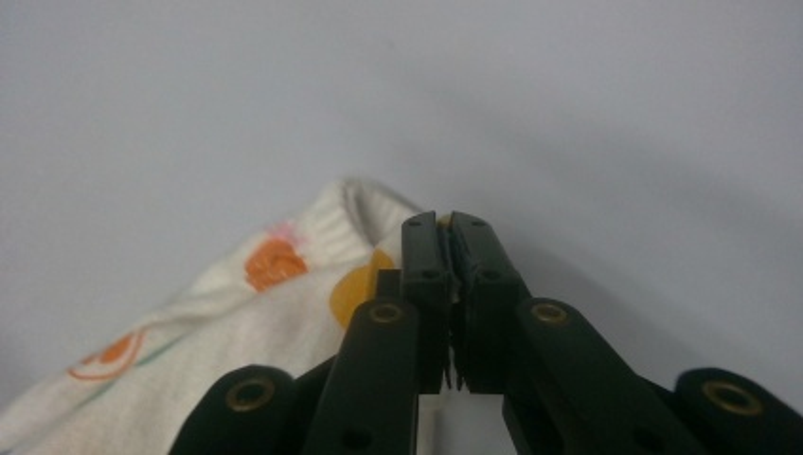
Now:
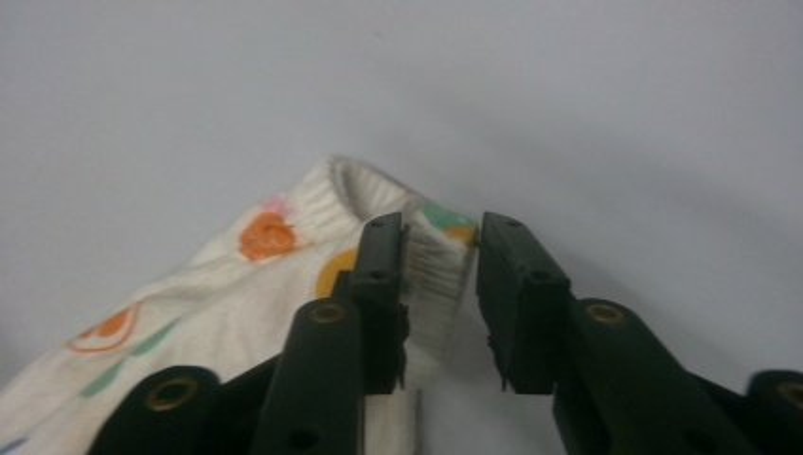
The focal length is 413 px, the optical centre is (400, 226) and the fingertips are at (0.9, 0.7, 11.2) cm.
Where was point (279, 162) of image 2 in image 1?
[284, 182]
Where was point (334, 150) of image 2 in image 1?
[343, 171]
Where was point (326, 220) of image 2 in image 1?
[341, 251]
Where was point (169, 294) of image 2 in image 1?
[173, 321]
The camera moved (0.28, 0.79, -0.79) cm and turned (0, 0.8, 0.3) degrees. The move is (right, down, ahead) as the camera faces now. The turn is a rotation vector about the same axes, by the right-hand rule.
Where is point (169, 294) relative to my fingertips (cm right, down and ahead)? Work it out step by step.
Match in image 1: (173, 321)
Lens distortion: small
Corrected for the turn = (173, 321) rotated by (0, -0.8, -0.3) degrees = (166, 323)
Shift in y = 323 - 294 = 29 px
Pixels from centre = 323 - 226 = 97 px
Depth = (focal length × move down - pixels from centre × move ahead) / shift = (413 × 0.79 - 97 × (-0.79)) / 29 = (326.27 - (-76.63)) / 29 = 402.9 / 29 = 13.9 cm
Right of the camera = (x - centre x) × depth / focal length = (169 - 400) × 13.9 / 413 = -7.8 cm
Down from the camera = (y - centre y) × depth / focal length = (294 - 226) × 13.9 / 413 = 2.3 cm
From the fingertips = (right, down, depth) - fingertips = (-7.8, 2.3, 13.9) - (0.9, 0.7, 11.2) = (-8.7, 1.6, 2.7) cm
Would the fingertips close on that exact spot? no
